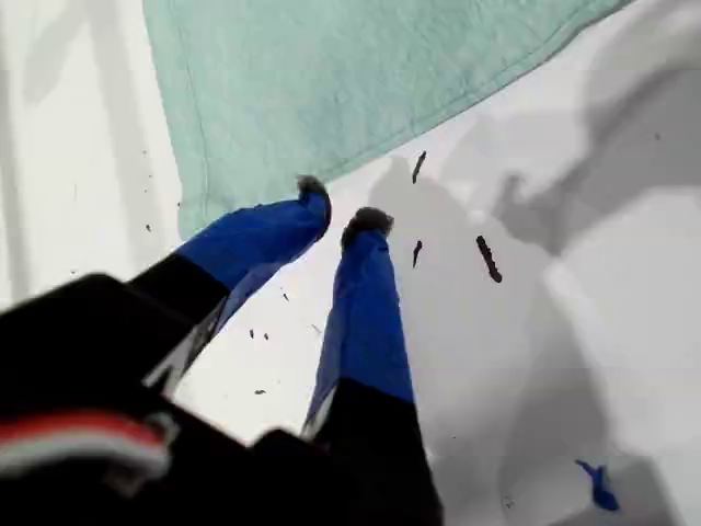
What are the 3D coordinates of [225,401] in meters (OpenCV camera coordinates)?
(-0.057, 0.064, 0.251)

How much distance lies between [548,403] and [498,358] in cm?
1.9

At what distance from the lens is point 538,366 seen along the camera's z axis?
164 millimetres

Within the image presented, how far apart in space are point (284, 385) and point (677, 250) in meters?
0.153

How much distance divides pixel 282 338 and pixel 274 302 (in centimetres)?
1.5

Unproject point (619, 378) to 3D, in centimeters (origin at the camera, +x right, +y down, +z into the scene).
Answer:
(7.6, 3.2, 15.1)

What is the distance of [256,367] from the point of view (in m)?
0.236

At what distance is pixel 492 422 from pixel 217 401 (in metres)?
0.134

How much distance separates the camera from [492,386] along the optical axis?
17.3 cm

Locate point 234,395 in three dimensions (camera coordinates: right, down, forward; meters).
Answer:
(-0.051, 0.060, 0.246)

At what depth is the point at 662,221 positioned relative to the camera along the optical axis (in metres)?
0.139

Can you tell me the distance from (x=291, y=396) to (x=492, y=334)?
0.313 ft

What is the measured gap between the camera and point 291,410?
22.8 cm

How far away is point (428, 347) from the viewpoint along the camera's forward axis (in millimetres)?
185

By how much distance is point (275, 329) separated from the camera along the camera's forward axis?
226 millimetres

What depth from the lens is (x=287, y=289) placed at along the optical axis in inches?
8.65

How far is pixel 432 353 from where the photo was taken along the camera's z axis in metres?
0.184

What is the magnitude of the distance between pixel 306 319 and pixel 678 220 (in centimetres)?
13.2
